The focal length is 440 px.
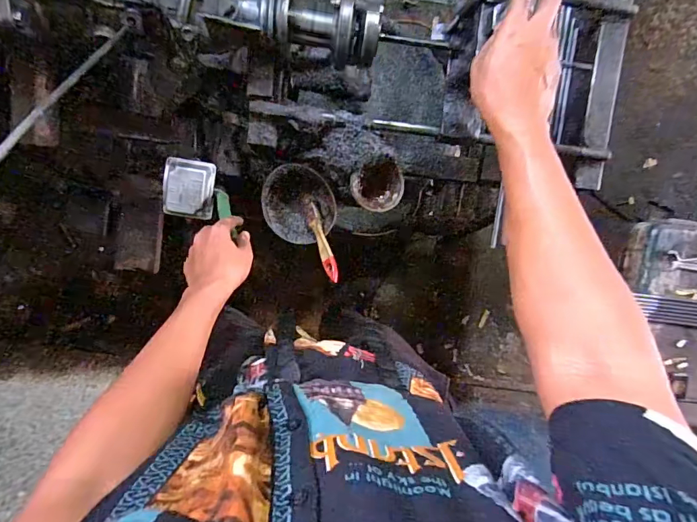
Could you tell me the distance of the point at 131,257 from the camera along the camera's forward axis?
118.0 centimetres

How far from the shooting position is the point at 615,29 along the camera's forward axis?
25.26 inches

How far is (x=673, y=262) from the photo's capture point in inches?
41.13

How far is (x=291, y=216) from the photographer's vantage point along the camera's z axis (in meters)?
0.73

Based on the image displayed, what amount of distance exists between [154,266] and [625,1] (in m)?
1.14

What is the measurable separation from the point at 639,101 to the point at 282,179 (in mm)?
1374

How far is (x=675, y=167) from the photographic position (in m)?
1.54

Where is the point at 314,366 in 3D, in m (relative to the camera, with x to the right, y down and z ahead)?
(-0.037, 0.116, 0.487)

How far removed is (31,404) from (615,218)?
180.3 centimetres

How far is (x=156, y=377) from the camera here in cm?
42.3

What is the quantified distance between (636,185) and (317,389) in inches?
59.70

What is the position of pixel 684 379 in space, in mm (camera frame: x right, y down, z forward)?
(825, 290, 1087)

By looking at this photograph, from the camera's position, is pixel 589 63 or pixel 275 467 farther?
pixel 589 63

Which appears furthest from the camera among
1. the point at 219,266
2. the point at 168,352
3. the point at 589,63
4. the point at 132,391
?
the point at 589,63

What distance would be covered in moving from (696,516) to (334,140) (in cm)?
55.2

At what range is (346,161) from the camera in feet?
2.12

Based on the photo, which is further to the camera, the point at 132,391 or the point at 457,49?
the point at 457,49

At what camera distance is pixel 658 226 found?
1080 mm

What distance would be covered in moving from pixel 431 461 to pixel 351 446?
57 millimetres

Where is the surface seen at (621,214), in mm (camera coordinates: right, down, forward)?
(942, -161, 1525)

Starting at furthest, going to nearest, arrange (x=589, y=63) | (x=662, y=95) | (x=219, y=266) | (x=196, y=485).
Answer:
(x=662, y=95), (x=589, y=63), (x=219, y=266), (x=196, y=485)

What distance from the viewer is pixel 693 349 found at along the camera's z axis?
111.2 centimetres

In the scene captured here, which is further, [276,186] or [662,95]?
[662,95]
